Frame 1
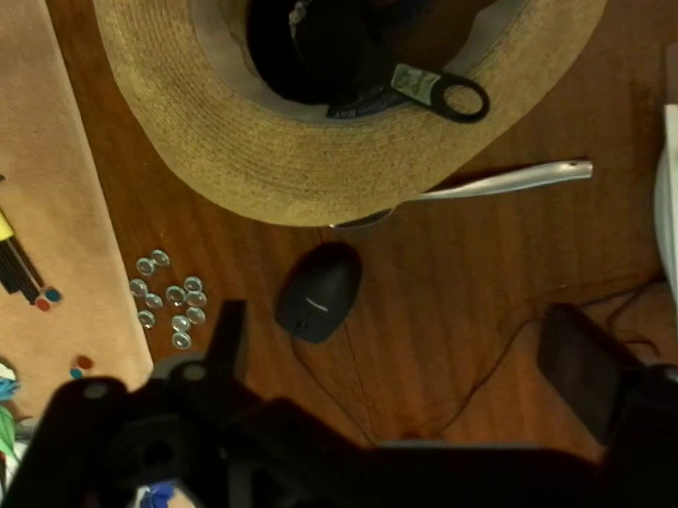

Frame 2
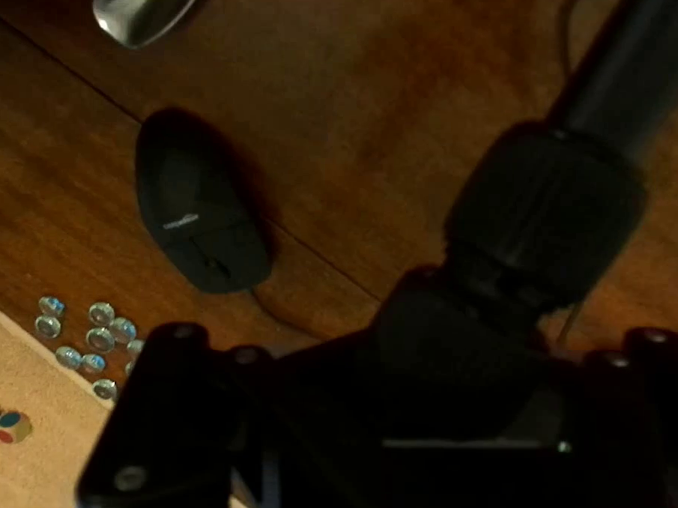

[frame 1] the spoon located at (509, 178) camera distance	17.0 inches
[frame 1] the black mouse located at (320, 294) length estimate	4.1 inches
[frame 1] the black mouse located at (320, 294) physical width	2.5 inches
